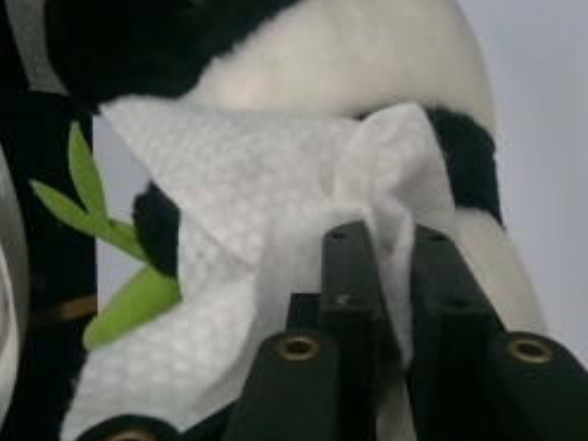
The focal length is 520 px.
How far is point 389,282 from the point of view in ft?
0.30

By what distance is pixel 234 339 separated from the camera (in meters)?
0.10

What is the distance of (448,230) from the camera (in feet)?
0.36

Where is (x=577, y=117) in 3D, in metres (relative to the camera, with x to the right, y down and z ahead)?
(0.167, -0.060, 0.293)

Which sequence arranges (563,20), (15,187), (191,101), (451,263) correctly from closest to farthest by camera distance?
(451,263), (191,101), (563,20), (15,187)

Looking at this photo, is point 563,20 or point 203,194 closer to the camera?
point 203,194

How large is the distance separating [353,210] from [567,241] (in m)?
0.20

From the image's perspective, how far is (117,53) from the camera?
15.8 centimetres

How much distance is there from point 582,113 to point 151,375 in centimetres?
28.8

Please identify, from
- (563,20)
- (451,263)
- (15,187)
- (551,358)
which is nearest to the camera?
(551,358)

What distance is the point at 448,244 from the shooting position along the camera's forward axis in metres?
0.09

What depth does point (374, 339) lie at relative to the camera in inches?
2.83

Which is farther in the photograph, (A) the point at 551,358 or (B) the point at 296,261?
(B) the point at 296,261

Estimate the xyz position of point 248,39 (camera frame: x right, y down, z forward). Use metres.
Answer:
(-0.012, -0.050, 0.144)

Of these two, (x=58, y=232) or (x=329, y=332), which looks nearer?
(x=329, y=332)

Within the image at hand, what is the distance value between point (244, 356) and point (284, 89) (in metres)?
0.07

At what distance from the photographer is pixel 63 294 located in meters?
0.35

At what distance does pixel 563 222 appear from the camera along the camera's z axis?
0.856 feet

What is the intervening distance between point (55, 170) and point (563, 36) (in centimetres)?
35.7

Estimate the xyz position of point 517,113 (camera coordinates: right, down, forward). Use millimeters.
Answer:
(132, -63, 296)

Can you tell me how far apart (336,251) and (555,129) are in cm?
25.4

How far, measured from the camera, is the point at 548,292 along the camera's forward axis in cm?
24.4

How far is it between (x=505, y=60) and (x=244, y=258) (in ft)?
0.90
